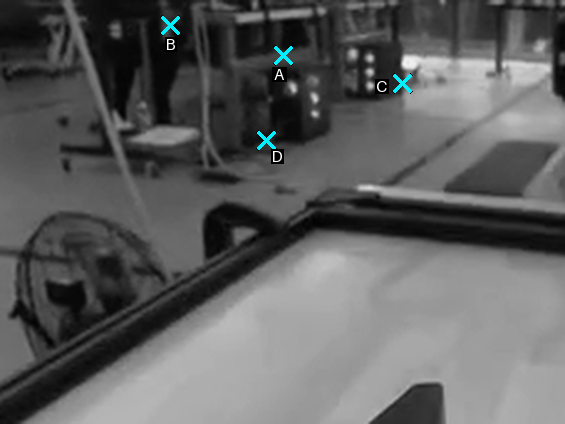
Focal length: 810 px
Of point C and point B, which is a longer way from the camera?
point C

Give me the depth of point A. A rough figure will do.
5.6 meters

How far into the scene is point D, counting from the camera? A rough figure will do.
5.6 meters

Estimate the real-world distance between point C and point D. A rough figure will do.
1.1 meters

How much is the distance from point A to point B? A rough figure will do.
0.9 meters

